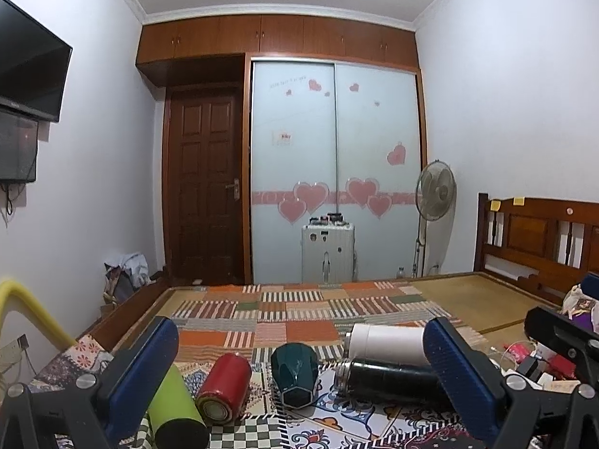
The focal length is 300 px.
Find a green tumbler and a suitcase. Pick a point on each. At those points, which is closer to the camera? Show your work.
Green tumbler: at (176, 414), depth ≈ 25.8 cm
Suitcase: at (328, 252), depth ≈ 201.4 cm
Depths: 25.8 < 201.4
Answer: green tumbler
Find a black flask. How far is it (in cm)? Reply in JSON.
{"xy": [392, 380], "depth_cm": 34.6}
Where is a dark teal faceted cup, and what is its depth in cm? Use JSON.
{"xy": [295, 374], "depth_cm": 37.0}
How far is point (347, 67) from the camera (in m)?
2.23
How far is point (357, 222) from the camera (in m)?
2.41
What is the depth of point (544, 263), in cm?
112.4
